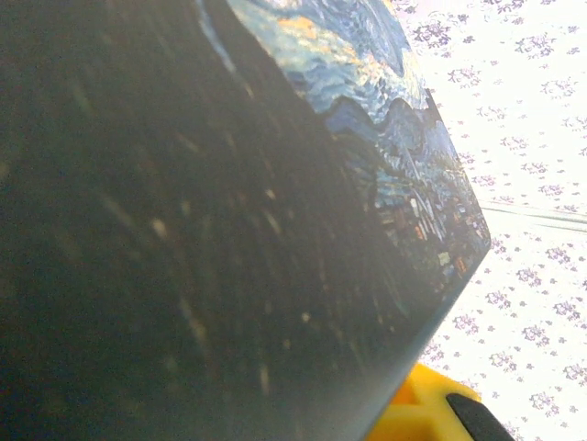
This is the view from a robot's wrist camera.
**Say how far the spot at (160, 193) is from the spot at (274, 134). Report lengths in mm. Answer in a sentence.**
The segment joining the spot at (160, 193) and the spot at (274, 134) has a length of 23 millimetres.

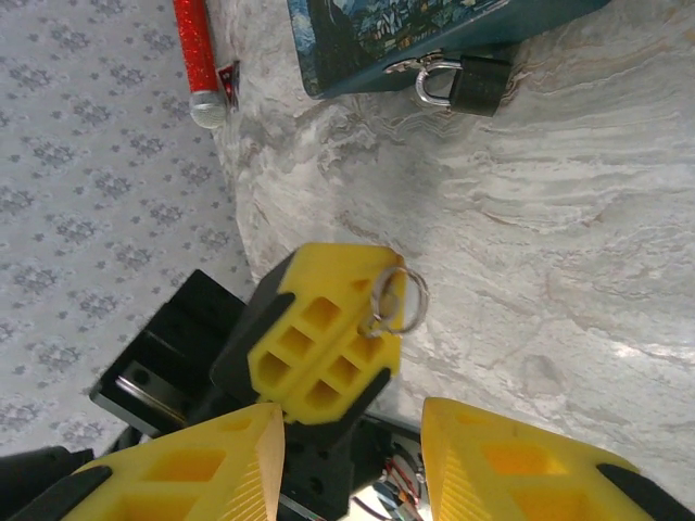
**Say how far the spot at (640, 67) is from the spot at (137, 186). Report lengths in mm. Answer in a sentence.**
The segment joining the spot at (640, 67) and the spot at (137, 186) has a length of 666 millimetres.

